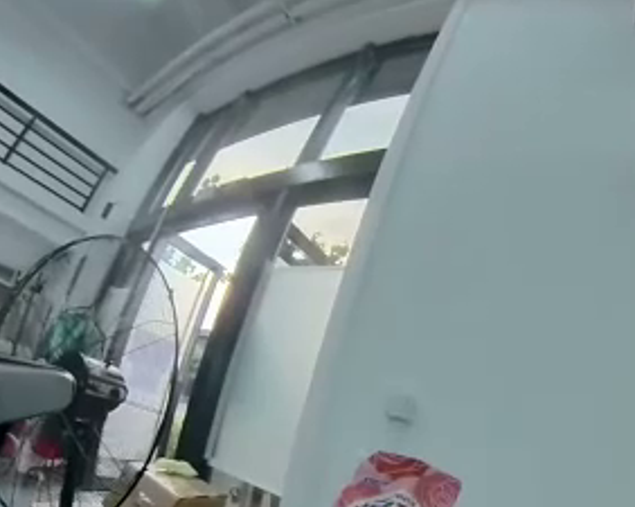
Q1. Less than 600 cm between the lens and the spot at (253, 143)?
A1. yes

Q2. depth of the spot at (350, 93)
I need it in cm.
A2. The camera is 315.6 cm from the spot at (350, 93).

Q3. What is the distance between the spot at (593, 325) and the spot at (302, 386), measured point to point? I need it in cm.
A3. Straight line: 135.3 cm.

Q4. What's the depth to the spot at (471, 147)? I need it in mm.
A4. I'd estimate 1489 mm.

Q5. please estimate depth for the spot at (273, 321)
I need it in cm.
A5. I'd say 204.5 cm.

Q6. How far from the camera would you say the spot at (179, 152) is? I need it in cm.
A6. It's 477.2 cm away.

